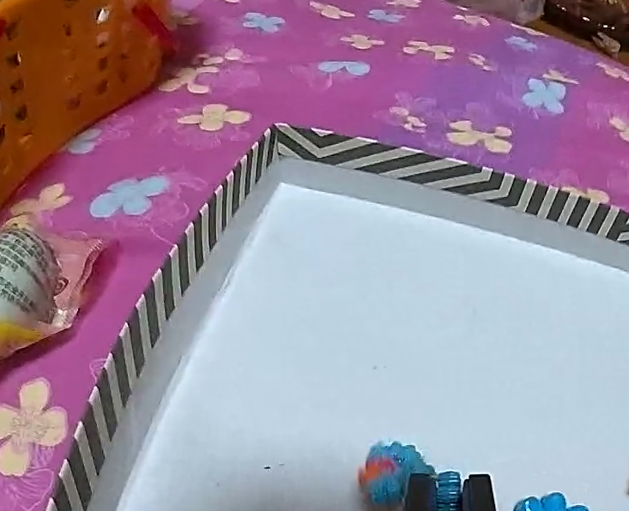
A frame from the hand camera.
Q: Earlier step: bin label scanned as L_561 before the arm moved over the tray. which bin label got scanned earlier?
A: The bin label scanned was L_561.
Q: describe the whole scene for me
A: A shallow white tray with a black and white striped rim sits on a pink-purple cloth printed with flowers. An orange basket with holes is at the upper left, with a wrapped item below it at the left edge. Near the bottom there are a fuzzy blue and orange ball, a bright blue item and some dark gripper-like parts.
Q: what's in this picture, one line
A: A wrist-camera style view of a white tray with a striped edge on a flowery pink cloth, with an orange basket beside it and small blue items near the bottom.
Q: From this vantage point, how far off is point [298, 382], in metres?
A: 0.194
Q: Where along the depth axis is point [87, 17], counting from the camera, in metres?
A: 0.282
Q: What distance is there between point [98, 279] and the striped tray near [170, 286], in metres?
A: 0.066
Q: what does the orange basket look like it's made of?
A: Plastic
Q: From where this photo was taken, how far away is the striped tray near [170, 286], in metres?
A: 0.193
